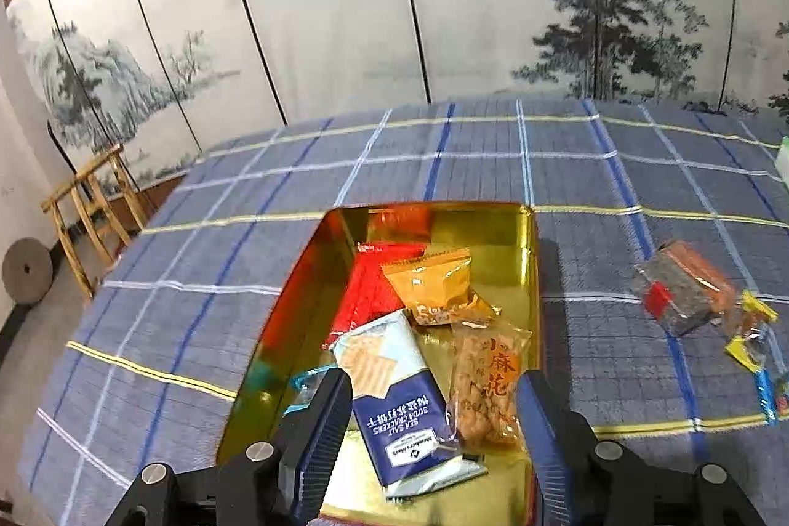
Query: how wide would u say the blue cracker pack seen at (397, 402) is
Result: Looks like 5.3 centimeters.
